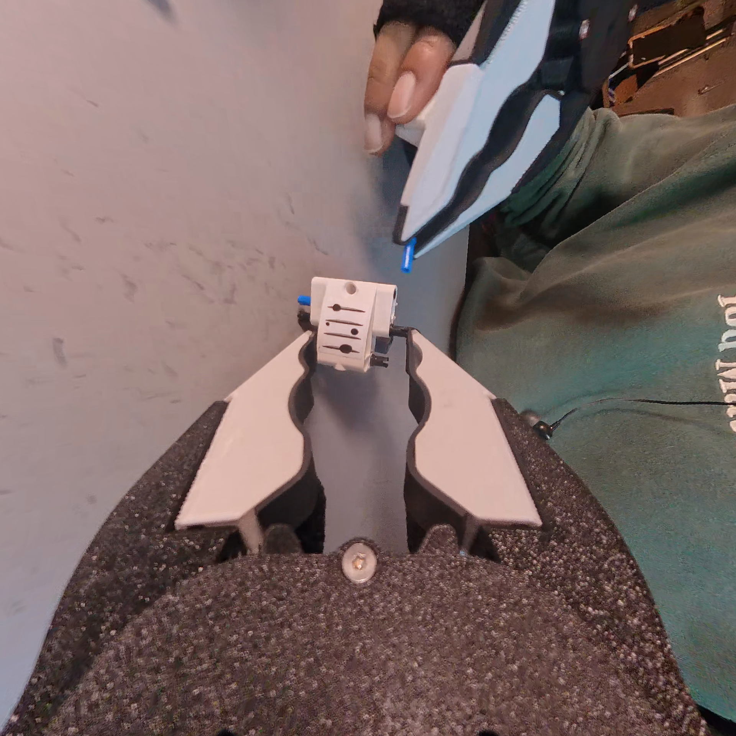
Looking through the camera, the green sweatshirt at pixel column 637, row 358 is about 20.2 cm away.
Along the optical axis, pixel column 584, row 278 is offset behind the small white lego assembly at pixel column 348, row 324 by 10.8 cm.
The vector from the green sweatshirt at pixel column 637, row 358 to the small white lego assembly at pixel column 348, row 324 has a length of 19.6 cm.
